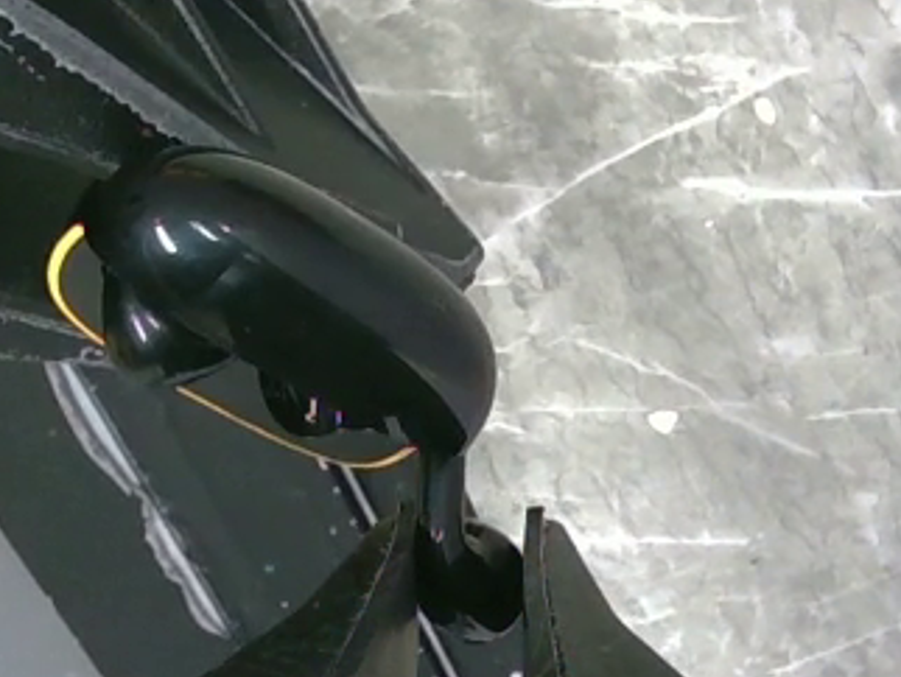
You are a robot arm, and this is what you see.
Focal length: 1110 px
[request] Which way is the tiny black earbud at pixel (228, 255), left or right of the gripper jaws?
[reply] Left
[request] Looking at this photo, what's the depth of the tiny black earbud at pixel (228, 255) in cm?
[reply] 11.7 cm
